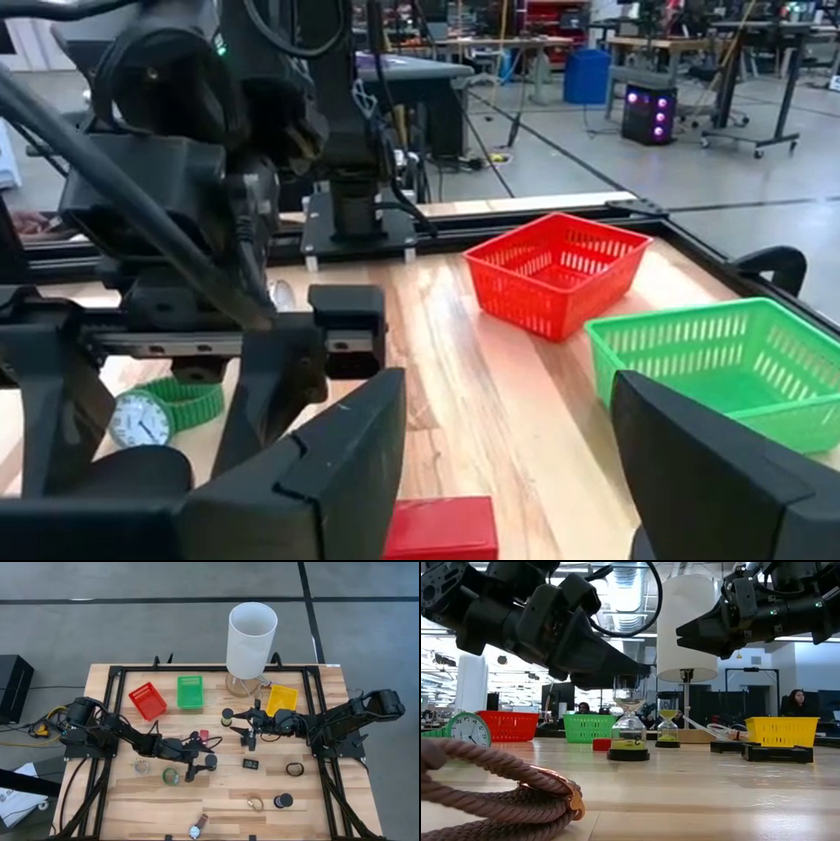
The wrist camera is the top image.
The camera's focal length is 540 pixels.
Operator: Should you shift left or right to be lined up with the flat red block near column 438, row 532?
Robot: left
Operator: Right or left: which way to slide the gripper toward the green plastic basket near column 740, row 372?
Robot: right
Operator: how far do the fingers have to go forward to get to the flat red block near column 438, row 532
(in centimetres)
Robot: approx. 11.8 centimetres
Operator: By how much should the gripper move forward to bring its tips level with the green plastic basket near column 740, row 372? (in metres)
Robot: approx. 0.267 metres
